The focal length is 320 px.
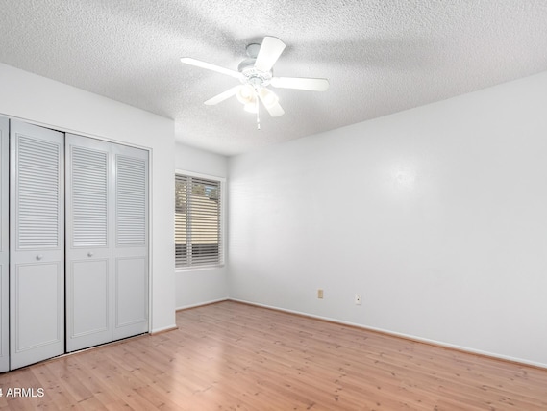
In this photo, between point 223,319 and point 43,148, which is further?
point 223,319

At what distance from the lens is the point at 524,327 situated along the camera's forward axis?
2.76m

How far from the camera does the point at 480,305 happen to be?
301 centimetres

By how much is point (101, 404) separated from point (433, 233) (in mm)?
3313

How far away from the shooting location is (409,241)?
139 inches

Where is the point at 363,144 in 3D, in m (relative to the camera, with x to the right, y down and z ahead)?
(1.15, -0.77, 4.00)

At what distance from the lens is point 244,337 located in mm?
3626

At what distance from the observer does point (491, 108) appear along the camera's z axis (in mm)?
3014

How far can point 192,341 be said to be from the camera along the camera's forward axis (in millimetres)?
3521

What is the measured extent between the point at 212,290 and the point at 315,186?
8.32ft

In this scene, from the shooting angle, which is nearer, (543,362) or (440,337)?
(543,362)

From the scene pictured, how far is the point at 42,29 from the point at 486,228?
4038 millimetres

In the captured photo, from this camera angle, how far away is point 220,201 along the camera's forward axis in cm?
572

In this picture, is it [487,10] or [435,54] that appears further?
[435,54]

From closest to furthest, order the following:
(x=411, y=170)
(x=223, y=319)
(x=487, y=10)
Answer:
(x=487, y=10), (x=411, y=170), (x=223, y=319)

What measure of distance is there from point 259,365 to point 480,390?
69.7 inches

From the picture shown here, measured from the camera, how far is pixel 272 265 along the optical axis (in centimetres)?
498

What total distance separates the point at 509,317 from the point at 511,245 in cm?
65

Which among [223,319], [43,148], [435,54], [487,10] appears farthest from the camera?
[223,319]

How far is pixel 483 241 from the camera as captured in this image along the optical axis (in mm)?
3020

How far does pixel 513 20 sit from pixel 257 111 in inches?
74.5

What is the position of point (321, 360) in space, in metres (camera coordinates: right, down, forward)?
(0.45, 1.45, 2.95)

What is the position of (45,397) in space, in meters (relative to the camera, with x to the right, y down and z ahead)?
(-1.65, 1.39, 2.35)
